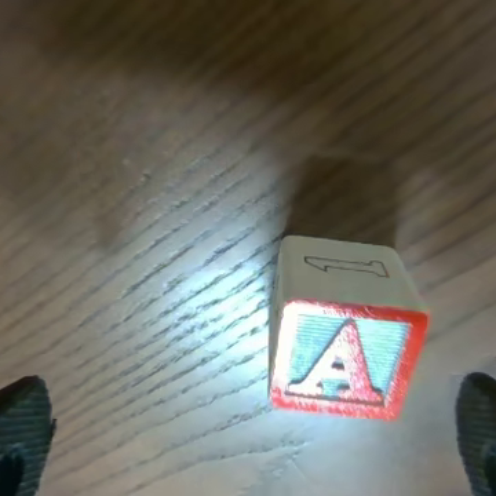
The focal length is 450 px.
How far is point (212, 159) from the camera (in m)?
0.105
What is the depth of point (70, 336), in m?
0.130
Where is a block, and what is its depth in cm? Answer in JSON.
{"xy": [350, 314], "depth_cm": 8.8}
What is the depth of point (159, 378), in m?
0.136
